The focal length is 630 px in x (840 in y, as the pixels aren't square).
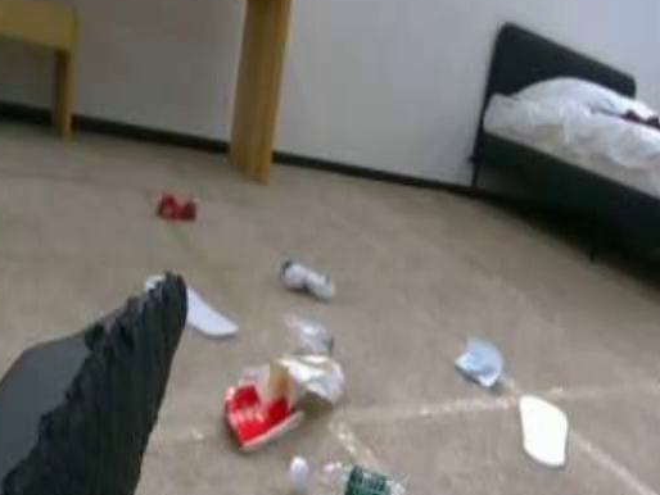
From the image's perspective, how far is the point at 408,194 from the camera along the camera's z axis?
11.273ft

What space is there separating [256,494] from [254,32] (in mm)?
2204

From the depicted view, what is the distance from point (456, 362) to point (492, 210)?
2.299m

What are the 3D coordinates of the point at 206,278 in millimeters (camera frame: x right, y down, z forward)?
(-309, 62, 1630)

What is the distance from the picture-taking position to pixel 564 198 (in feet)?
10.947

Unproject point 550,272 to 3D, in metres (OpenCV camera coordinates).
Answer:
(0.969, 0.080, 2.656)

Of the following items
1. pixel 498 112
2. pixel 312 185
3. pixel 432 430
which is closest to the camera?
pixel 432 430

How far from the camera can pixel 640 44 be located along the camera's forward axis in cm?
450.9

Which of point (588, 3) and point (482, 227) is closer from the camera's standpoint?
point (482, 227)

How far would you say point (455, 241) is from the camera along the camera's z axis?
2702 millimetres

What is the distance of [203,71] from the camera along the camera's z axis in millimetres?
3020

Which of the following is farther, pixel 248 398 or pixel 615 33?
pixel 615 33

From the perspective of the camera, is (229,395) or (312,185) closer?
(229,395)

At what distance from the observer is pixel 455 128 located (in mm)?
3793

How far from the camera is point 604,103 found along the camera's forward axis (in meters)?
3.604

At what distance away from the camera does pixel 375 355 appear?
145.4 cm

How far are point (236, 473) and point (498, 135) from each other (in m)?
3.126

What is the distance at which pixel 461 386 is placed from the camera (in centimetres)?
140.3

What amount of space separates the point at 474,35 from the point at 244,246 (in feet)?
7.605

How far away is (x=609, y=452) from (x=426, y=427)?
0.428 meters

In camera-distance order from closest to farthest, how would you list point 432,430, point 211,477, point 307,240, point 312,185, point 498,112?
1. point 211,477
2. point 432,430
3. point 307,240
4. point 312,185
5. point 498,112

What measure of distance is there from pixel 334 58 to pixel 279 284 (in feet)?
5.821

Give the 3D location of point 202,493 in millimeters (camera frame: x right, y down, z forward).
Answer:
(-178, 261, 889)
